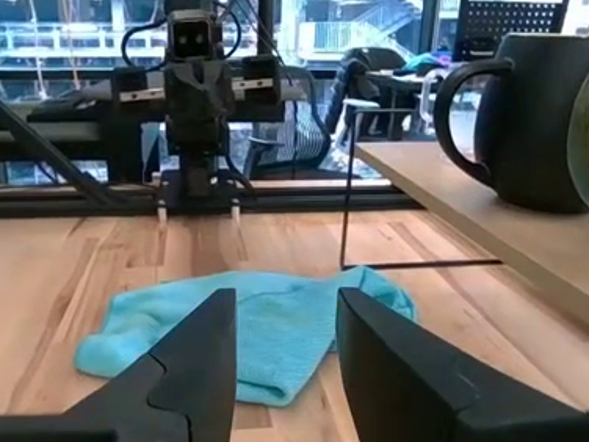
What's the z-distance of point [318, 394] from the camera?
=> 38.8 cm
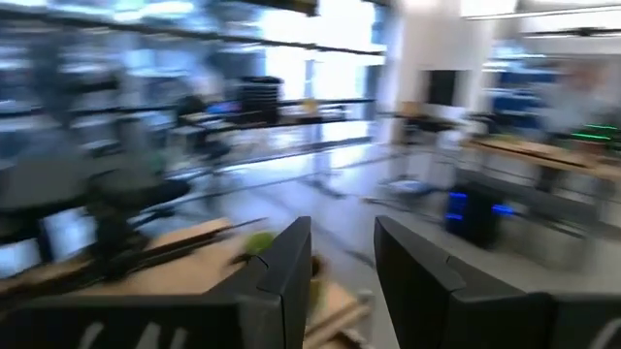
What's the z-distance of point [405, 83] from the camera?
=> 500.3 cm
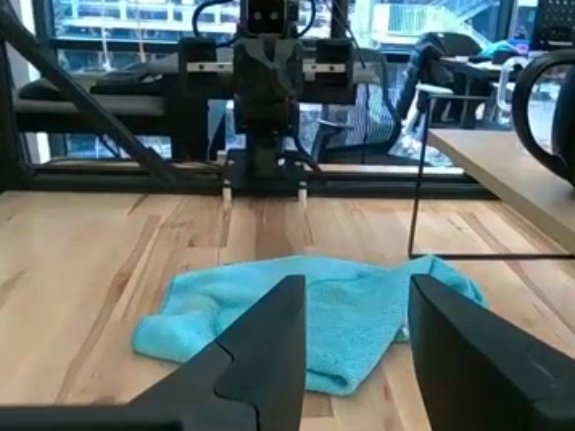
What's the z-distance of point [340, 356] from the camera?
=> 38.9 cm
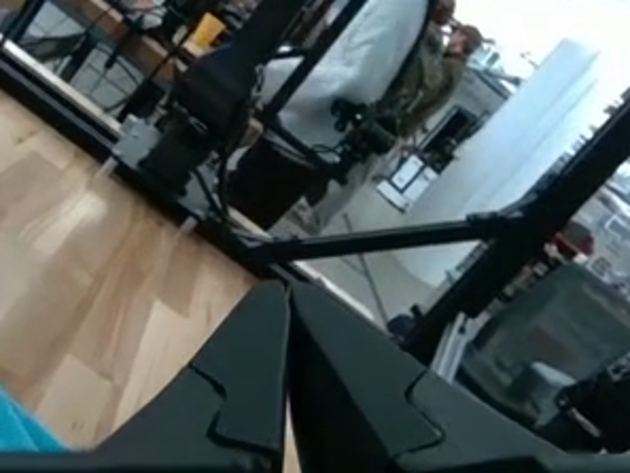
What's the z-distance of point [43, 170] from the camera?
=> 61.9 cm
